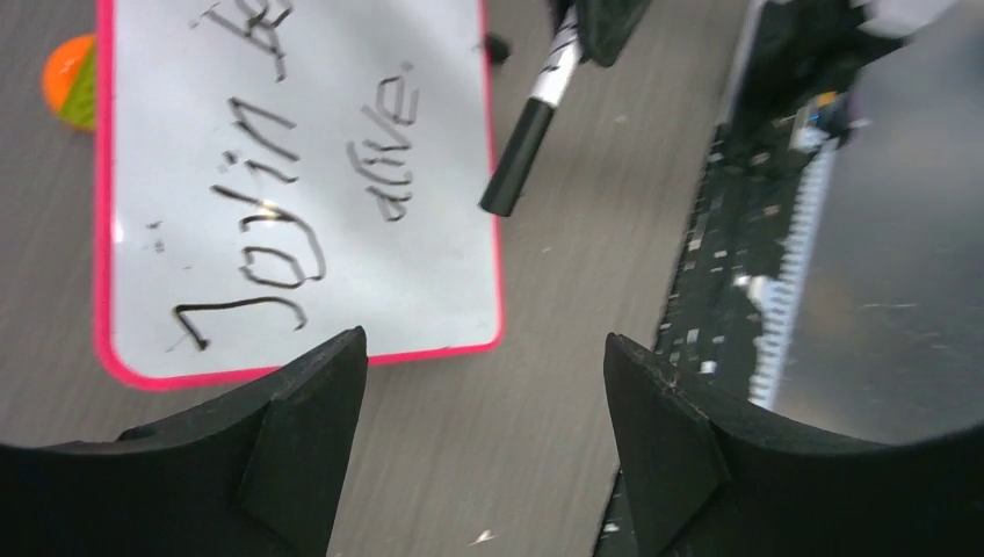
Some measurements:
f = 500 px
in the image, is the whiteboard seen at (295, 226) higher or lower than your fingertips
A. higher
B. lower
A. higher
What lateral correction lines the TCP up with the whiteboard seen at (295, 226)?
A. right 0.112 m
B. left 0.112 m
B. left 0.112 m
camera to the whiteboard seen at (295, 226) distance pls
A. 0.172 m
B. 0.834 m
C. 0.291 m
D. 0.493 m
C. 0.291 m
